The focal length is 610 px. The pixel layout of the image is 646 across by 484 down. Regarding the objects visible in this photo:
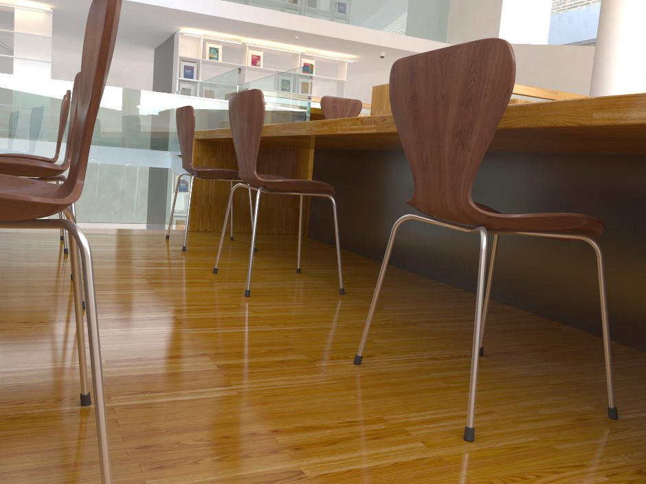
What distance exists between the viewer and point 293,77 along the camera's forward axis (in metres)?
4.25

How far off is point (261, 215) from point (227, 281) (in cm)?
163

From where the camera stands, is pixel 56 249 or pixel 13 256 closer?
pixel 13 256

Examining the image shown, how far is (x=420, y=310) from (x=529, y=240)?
0.48 metres

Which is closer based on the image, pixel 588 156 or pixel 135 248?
pixel 588 156

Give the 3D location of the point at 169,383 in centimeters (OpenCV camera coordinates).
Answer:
(-31, 28, 122)

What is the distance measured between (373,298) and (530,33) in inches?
330

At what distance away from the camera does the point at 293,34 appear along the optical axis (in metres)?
8.90

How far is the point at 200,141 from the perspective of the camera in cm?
364

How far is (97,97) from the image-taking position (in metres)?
0.71

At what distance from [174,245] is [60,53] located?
10825mm

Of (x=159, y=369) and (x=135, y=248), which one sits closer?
(x=159, y=369)

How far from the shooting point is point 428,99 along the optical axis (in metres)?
1.19

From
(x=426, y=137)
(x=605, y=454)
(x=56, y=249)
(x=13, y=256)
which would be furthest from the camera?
(x=56, y=249)

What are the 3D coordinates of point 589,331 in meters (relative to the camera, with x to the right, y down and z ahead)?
(0.83, 0.28, 1.92)

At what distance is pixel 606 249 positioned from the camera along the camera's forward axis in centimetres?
187

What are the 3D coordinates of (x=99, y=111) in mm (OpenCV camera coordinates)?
(-1250, -730, 3393)

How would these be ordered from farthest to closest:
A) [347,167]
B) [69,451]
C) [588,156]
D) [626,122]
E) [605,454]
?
[347,167], [588,156], [605,454], [626,122], [69,451]

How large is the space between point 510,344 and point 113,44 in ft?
4.46

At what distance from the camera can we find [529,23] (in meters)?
8.67

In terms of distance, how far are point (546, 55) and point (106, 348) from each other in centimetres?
797

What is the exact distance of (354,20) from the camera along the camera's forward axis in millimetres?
9093

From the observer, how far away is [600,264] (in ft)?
3.98
